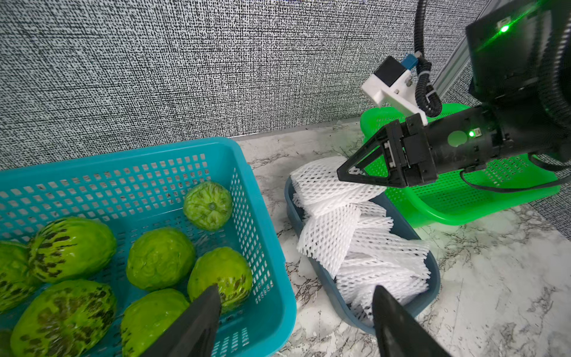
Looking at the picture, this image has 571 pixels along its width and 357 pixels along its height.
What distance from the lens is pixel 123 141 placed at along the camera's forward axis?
38.7 centimetres

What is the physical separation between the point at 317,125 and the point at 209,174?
33.3cm

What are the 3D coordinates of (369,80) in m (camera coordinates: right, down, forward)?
(0.088, -0.109, 0.229)

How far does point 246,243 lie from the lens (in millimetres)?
273

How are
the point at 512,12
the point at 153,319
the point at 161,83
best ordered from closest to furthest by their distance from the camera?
1. the point at 512,12
2. the point at 153,319
3. the point at 161,83

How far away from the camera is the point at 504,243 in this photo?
0.409m

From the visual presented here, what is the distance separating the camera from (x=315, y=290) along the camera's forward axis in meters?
0.298

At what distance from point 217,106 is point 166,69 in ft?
0.339

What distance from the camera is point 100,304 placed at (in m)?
0.209

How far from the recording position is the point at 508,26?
0.490 ft

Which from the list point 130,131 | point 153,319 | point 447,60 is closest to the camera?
point 153,319

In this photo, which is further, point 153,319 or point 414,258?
point 414,258

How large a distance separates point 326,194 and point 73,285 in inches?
11.66

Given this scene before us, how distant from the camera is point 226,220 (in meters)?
0.297

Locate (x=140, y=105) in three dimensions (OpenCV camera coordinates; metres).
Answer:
(-0.272, -0.129, 0.358)

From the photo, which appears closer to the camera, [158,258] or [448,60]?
[158,258]

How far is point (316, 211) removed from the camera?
269 mm

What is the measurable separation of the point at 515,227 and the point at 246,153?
2.002ft

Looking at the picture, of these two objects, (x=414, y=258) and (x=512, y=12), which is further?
(x=414, y=258)

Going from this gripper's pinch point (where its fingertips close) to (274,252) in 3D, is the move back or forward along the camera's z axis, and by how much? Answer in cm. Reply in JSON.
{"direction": "forward", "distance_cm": 12.0}

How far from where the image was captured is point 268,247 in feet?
0.716

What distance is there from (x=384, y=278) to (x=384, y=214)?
0.100 m

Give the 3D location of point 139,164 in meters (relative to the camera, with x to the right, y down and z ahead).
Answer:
(-0.204, -0.022, 0.266)

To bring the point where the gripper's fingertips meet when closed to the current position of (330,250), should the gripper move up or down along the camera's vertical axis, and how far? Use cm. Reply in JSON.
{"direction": "down", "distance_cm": 3.2}

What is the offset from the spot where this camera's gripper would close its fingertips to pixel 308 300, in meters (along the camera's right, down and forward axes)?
(0.023, 0.110, 0.193)

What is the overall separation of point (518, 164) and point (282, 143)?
0.534 metres

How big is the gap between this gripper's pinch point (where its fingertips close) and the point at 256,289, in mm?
184
